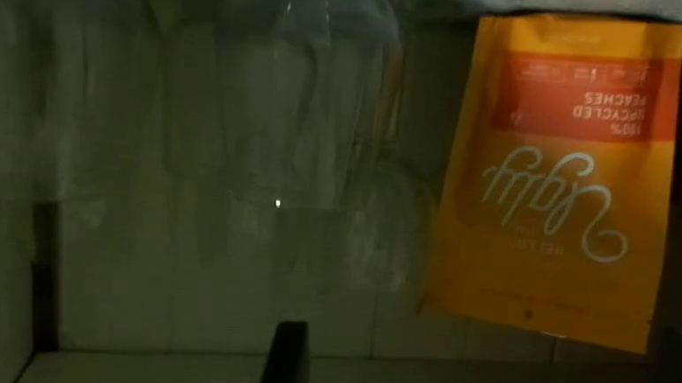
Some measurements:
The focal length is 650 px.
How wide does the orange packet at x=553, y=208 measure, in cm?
12.4
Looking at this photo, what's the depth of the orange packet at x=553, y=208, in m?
0.374
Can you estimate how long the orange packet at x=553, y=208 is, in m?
0.176
